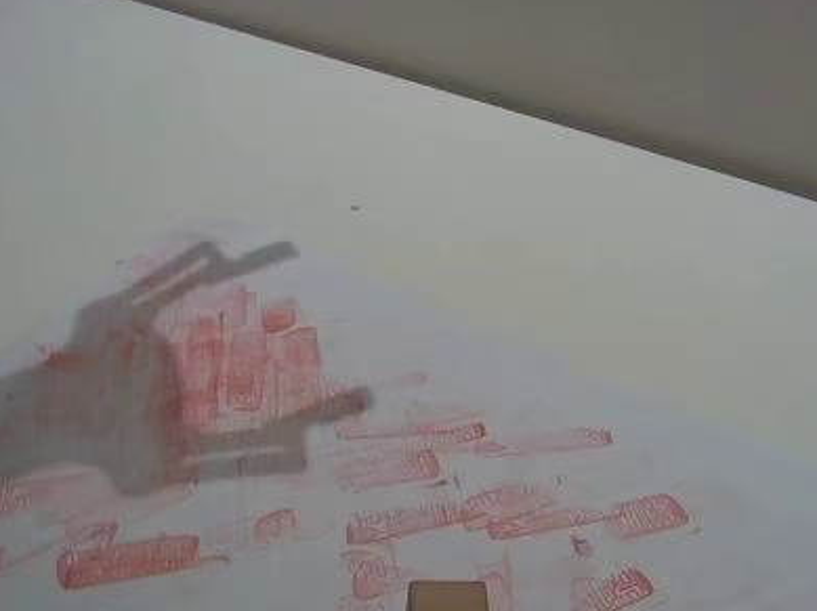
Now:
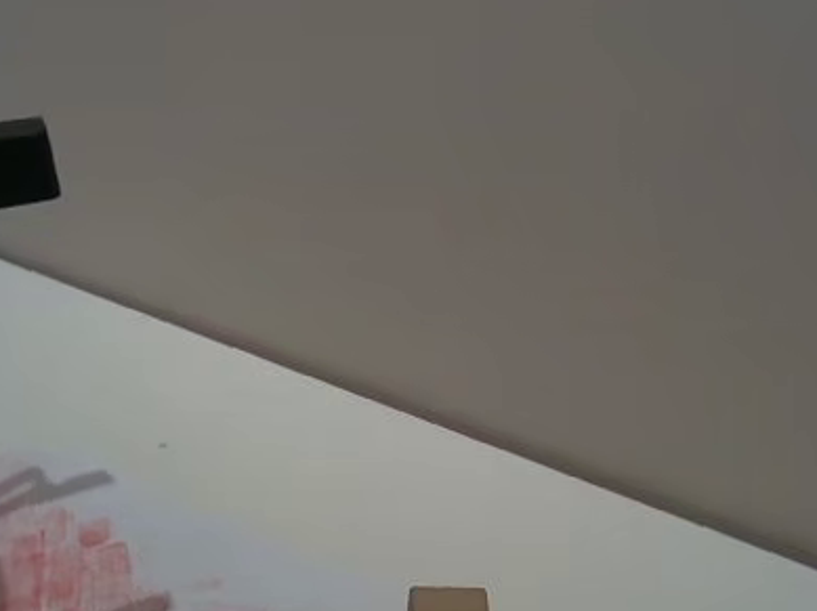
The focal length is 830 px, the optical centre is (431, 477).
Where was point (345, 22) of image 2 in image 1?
out of view
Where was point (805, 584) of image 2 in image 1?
out of view
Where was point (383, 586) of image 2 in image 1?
[635, 386]
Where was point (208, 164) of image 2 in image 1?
out of view
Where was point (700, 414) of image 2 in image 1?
out of view
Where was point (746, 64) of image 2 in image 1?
out of view
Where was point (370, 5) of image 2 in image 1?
out of view
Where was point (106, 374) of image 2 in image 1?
[292, 126]
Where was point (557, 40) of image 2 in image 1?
out of view
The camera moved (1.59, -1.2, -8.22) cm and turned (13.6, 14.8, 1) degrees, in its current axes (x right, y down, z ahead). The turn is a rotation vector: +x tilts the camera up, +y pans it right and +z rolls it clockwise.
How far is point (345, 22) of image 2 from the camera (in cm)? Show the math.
Match in image 1: out of view, so can't triangulate
Estimated depth ≈ 37.6 cm
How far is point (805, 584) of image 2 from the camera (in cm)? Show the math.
Match in image 1: out of view, so can't triangulate
Estimated depth ≈ 37.7 cm
